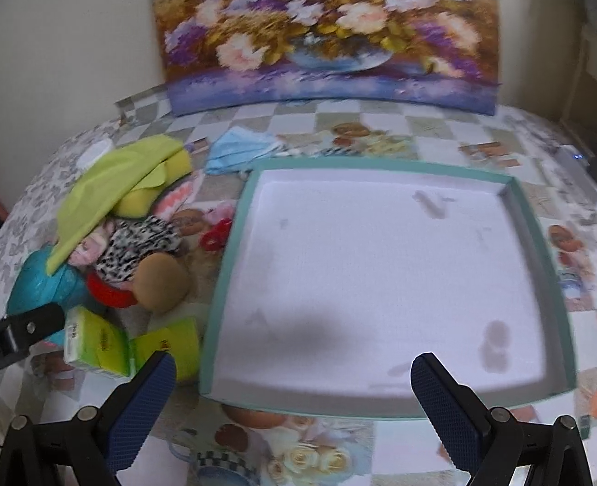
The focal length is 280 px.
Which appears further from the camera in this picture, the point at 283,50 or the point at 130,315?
the point at 283,50

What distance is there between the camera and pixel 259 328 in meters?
0.210

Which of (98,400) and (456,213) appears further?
(456,213)

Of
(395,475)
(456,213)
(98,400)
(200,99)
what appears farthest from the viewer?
(200,99)

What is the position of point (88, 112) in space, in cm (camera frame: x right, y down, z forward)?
(-56.1, -37.3, 55.1)

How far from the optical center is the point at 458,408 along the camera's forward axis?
6.2 centimetres

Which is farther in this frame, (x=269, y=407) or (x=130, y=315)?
(x=130, y=315)

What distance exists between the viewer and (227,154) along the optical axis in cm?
31.9

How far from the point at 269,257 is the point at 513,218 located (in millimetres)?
263

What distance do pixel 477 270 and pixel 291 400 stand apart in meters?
0.191

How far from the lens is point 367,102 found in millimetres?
405

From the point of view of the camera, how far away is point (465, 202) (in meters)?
0.263

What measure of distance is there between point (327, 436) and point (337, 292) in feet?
0.364

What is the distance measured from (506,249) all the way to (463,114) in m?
0.274

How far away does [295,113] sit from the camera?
400mm

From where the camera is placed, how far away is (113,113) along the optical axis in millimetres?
561

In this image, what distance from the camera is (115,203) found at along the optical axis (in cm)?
20.9

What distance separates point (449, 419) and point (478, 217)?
0.806 feet

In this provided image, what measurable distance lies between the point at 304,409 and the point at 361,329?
0.238 ft

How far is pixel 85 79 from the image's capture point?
475mm

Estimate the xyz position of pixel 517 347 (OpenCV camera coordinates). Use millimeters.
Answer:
(183, 80, 170)

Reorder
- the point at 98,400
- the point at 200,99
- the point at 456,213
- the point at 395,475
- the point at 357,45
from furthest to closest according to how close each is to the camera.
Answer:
1. the point at 200,99
2. the point at 357,45
3. the point at 456,213
4. the point at 98,400
5. the point at 395,475

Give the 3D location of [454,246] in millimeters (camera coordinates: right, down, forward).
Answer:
(144, 0, 234)
